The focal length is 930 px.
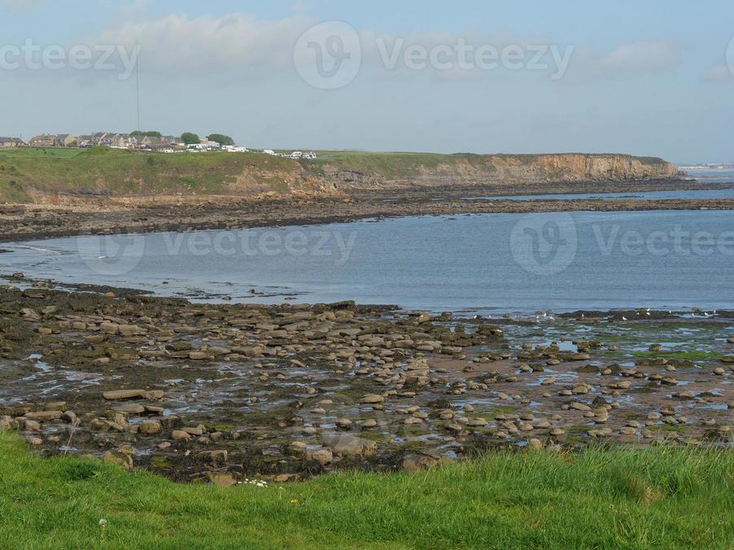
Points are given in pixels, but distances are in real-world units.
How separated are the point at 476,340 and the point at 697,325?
8.46m

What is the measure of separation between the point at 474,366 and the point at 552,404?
4731 millimetres

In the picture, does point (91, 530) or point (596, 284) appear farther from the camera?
point (596, 284)

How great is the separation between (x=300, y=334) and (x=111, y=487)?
1935 centimetres

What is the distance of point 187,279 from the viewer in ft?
164

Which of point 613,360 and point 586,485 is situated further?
point 613,360

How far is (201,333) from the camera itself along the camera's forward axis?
30.0 metres

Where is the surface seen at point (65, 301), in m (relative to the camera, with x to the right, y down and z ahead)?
(-11.77, 1.04, 35.90)

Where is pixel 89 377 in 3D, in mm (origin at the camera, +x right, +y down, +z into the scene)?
(-6713, 2498, 22319)

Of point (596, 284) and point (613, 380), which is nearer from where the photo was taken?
point (613, 380)

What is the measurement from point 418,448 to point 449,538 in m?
7.63

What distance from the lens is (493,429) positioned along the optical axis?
1777cm

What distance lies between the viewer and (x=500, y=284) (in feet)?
159

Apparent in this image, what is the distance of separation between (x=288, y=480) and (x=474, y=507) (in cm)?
435

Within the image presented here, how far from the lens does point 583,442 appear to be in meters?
16.5

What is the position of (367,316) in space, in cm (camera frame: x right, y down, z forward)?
(1, 157, 3494)

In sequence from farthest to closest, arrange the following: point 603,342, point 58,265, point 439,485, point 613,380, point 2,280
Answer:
point 58,265 → point 2,280 → point 603,342 → point 613,380 → point 439,485

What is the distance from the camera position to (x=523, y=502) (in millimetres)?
9715

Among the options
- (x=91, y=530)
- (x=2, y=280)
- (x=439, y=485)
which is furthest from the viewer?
(x=2, y=280)

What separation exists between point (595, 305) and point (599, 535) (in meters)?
31.7

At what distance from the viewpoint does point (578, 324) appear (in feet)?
108

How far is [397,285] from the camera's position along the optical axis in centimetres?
4813

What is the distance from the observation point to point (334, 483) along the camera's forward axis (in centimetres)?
1088
